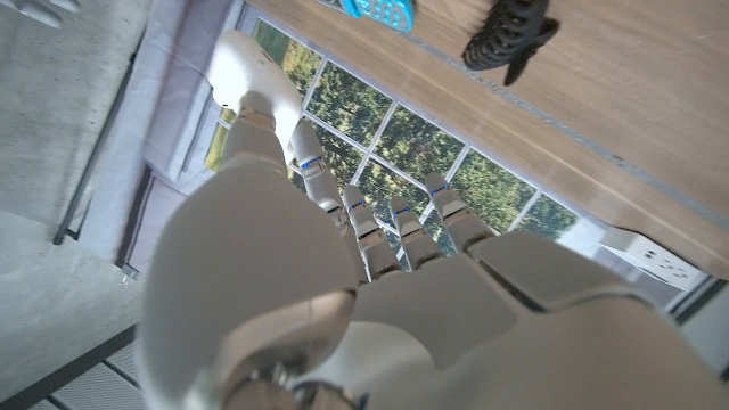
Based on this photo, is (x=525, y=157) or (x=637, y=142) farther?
(x=525, y=157)

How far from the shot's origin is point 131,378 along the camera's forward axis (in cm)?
120.9

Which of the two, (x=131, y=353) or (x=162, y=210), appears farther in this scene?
(x=131, y=353)

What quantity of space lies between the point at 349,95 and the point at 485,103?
13.32 inches

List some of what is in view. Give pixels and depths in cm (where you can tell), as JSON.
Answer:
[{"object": "black hair clip", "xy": [509, 32], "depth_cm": 19.5}, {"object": "phone", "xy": [382, 9]}]

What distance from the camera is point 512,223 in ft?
2.010

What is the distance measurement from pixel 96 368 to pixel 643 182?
1.921m

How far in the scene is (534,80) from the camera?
10.82 inches

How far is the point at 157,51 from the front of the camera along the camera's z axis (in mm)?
674

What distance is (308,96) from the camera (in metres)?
0.636

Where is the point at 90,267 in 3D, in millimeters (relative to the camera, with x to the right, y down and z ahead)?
(-1031, 195, 974)

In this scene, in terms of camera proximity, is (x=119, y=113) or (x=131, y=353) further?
(x=131, y=353)

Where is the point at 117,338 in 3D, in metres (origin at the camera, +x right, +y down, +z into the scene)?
(-1.228, 0.595, 1.291)

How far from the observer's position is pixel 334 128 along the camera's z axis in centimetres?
63.9

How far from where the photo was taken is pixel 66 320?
1.007 metres

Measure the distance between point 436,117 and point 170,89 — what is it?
0.703 m

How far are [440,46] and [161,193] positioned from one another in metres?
0.810

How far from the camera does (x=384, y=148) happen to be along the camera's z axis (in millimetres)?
628
